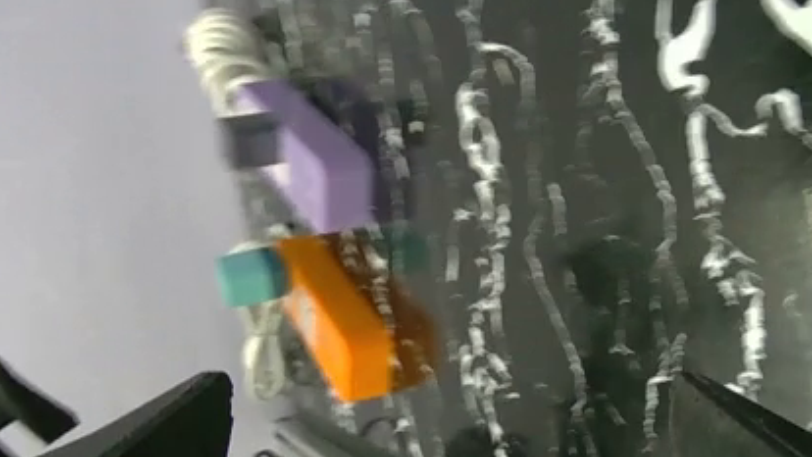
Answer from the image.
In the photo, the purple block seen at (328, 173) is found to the left of the gripper.
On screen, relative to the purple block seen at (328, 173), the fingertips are lower.
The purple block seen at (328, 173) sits 44.5 centimetres from the camera.
